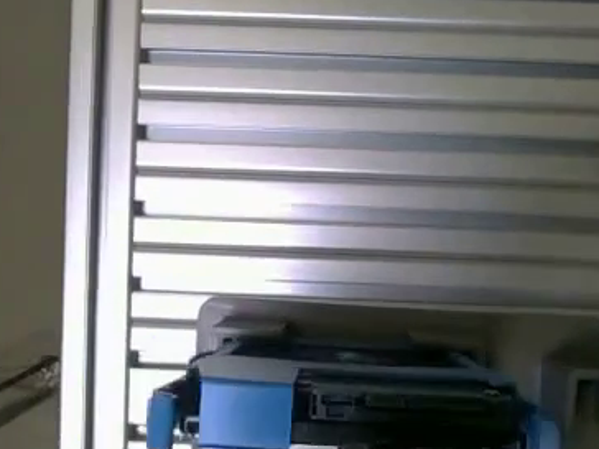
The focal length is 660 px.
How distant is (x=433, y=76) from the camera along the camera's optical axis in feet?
1.138

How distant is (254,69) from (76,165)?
107 millimetres

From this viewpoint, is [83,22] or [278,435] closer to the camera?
[278,435]

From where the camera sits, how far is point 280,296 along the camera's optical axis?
343mm

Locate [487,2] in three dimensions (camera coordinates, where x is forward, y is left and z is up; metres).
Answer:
(0.348, -0.099, 0.116)

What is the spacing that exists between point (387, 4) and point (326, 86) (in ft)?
0.177

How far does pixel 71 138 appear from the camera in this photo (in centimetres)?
35.4

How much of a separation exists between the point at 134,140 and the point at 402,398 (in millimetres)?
225

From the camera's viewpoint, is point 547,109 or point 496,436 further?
point 547,109

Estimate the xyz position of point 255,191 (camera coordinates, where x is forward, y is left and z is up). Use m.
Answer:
(0.347, 0.023, 0.017)

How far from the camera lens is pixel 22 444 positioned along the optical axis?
1154 millimetres

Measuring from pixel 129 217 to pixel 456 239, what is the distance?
0.570 ft

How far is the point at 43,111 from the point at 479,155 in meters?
1.029

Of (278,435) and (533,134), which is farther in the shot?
(533,134)

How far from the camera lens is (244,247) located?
1.136ft

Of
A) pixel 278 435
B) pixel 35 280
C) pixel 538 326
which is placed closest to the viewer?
pixel 278 435

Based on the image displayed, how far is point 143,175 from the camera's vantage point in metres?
0.351

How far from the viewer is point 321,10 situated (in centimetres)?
35.2

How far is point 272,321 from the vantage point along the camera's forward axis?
33.7 cm

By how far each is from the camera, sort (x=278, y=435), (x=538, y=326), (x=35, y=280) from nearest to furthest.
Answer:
(x=278, y=435), (x=538, y=326), (x=35, y=280)

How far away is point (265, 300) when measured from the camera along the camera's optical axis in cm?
34.0

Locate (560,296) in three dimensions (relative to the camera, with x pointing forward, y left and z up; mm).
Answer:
(340, -138, -38)

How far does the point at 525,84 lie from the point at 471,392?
8.10 inches
